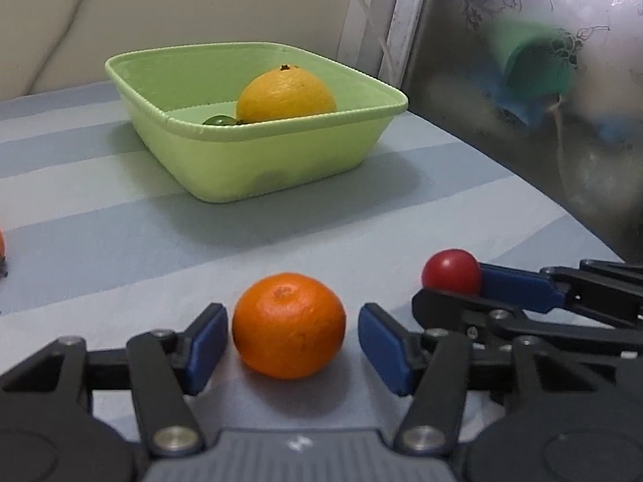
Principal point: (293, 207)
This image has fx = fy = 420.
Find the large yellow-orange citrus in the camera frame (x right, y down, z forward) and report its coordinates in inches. (-0.3, -2.9, 9.6)
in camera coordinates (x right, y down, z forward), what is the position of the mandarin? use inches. (-0.1, 1.4, 5.2)
